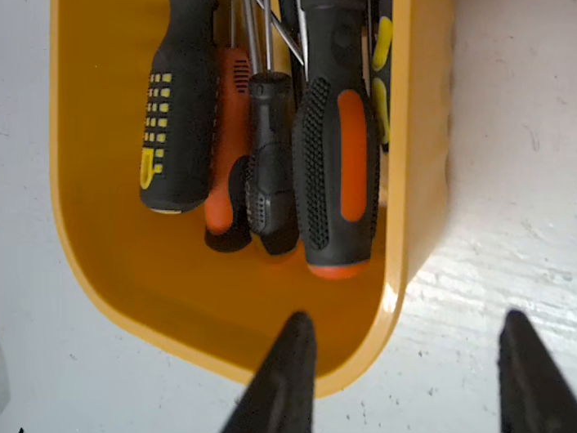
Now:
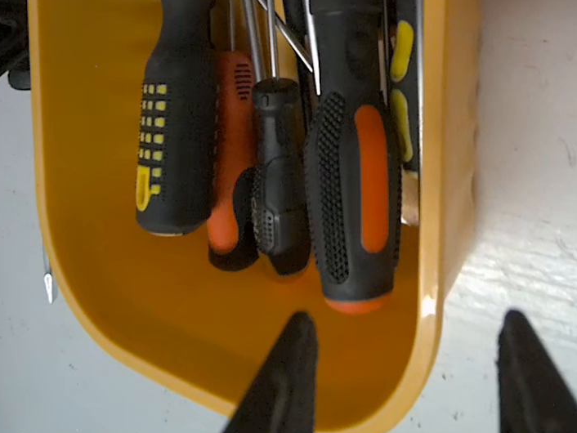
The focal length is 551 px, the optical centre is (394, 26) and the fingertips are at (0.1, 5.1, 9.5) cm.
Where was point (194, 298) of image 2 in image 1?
[192, 277]
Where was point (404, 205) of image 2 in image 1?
[380, 182]
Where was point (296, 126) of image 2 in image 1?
[287, 113]
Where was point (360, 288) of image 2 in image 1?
[339, 254]
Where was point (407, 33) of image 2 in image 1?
[386, 27]
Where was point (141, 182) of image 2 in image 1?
[145, 163]
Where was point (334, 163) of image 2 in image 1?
[318, 140]
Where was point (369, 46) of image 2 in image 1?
[353, 39]
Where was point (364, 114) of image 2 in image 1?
[346, 98]
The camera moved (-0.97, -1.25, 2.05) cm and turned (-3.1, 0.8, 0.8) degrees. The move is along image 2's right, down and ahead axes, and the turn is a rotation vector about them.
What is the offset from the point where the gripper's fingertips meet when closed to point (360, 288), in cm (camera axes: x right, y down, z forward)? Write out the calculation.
Match in image 1: (339, 254)
Lens distortion: small
Without the rotation = (339, 254) rotated by (3.1, -0.8, -0.8) degrees = (335, 221)
Disparity in y = 221 − 288 = -67 px
Pixels from centre = 221 − 26 = 195 px
Depth = (focal length × move down − pixels from centre × move ahead) / disparity = (551 × (-1.25) − 195 × 2.05) / (-67) = (-688.75 − 399.75) / (-67) = -1088.5 / (-67) = 16.2 cm
Right of the camera ≈ -1.0 cm
Down from the camera ≈ 7.2 cm
Offset = (right, down, depth) − fingertips = (-1.0, 7.2, 16.2) − (0.1, 5.1, 9.5) = (-1.1, 2.1, 6.7) cm
Would closing now pinch that exact spot? no
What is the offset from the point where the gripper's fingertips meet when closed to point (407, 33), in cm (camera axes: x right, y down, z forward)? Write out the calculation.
Match in image 1: (386, 27)
Lens distortion: small
Without the rotation = (386, 27) rotated by (3.1, -0.8, -0.8) degrees = (378, -3)
Disparity in y = -3 − 33 = -36 px
Pixels from centre = -3 − 26 = -29 px
Depth = (focal length × move down − pixels from centre × move ahead) / disparity = (551 × (-1.25) − (-29) × 2.05) / (-36) = (-688.75 − (-59.45)) / (-36) = -629.3 / (-36) = 17.5 cm
Right of the camera = (x − centre x) × depth / focal length = (407 − 394) × 17.5 / 551 = 0.4 cm
Down from the camera = (y − centre y) × depth / focal length = (33 − 26) × 17.5 / 551 = 0.2 cm
Offset = (right, down, depth) − fingertips = (0.4, 0.2, 17.5) − (0.1, 5.1, 9.5) = (0.3, -4.9, 8.0) cm
Would closing now pinch that exact spot? no
